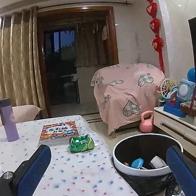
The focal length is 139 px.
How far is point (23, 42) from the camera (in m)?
1.926
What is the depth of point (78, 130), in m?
0.611
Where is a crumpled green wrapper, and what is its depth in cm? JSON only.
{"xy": [81, 144], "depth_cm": 43.9}
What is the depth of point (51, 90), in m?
3.589
